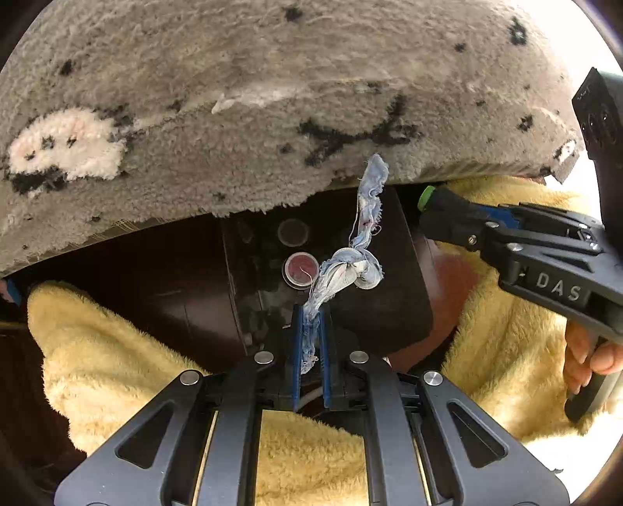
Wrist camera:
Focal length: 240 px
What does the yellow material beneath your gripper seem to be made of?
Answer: It seems to be made of soft, fluffy fabric.
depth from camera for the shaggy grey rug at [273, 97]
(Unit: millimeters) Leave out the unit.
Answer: 99
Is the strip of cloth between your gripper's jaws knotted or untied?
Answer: It is knotted.
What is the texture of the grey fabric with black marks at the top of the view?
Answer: Fuzzy
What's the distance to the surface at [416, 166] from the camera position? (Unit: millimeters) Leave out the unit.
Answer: 171
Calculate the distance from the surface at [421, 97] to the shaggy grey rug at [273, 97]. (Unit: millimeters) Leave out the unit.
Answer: 92
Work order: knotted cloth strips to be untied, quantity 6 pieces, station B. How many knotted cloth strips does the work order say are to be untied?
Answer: The work order says 6 pieces are to be untied.
